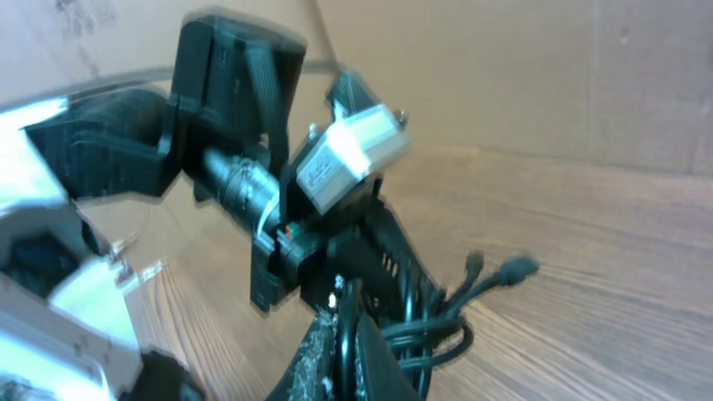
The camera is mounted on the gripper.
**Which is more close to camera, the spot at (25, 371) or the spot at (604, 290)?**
Between the spot at (25, 371) and the spot at (604, 290), the lens is nearest to the spot at (25, 371).

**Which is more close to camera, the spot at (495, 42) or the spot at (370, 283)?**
Between the spot at (495, 42) and the spot at (370, 283), the lens is nearest to the spot at (370, 283).

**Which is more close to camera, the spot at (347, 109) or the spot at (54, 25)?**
Between the spot at (347, 109) and the spot at (54, 25), the lens is nearest to the spot at (347, 109).

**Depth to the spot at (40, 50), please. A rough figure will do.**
Seen from the camera, the spot at (40, 50) lies at a depth of 71 centimeters.

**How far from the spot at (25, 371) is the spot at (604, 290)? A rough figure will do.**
The actual distance between the spot at (604, 290) and the spot at (25, 371) is close to 65 centimeters.

